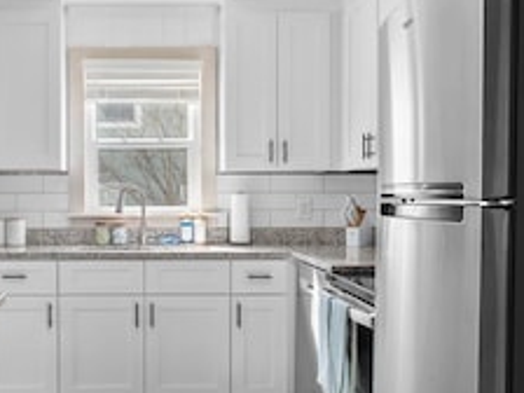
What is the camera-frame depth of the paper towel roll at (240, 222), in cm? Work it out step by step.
Edges: (239, 192), (239, 245)
Physical size parallel to the image plane ≈ 30.4 cm
Size in the image = 245 - 192 = 53 px
Focal length ≈ 870 px
Depth = focal length * physical size / size in the image = 870 * 30.4 / 53 = 499.0 cm
